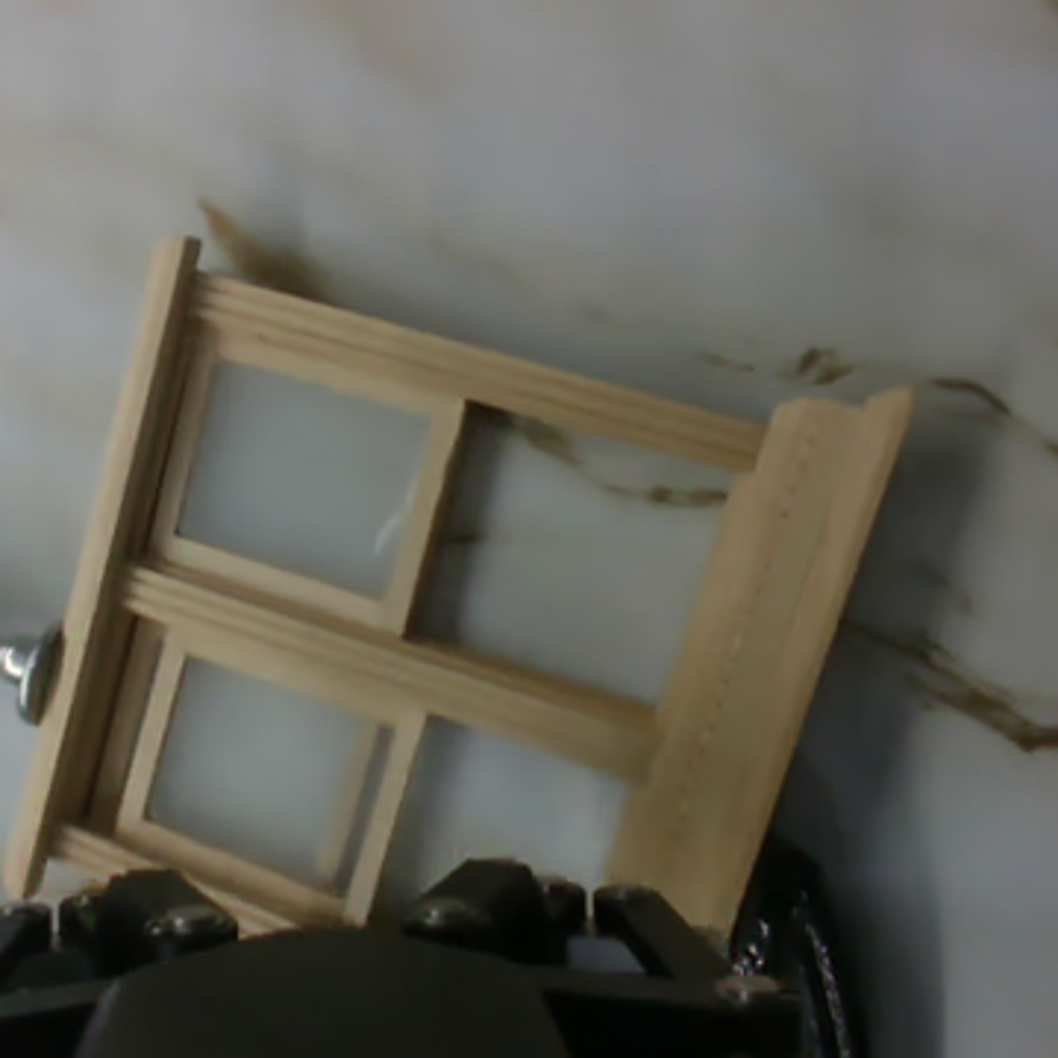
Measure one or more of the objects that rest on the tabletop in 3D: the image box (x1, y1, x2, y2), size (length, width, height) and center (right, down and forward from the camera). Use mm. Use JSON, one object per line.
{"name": "wooden window frame", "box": [6, 238, 914, 932], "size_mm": [150, 139, 24], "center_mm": [-23, 26, 271]}

